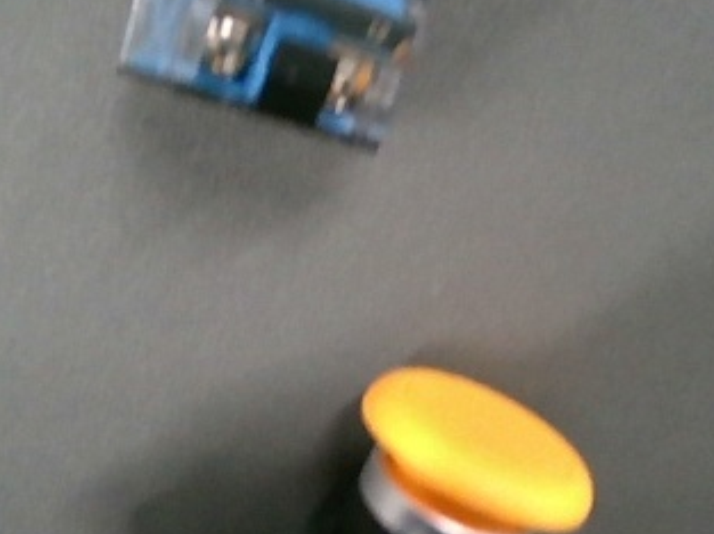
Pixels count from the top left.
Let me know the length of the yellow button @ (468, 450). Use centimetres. 3.9
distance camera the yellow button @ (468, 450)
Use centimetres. 13.5
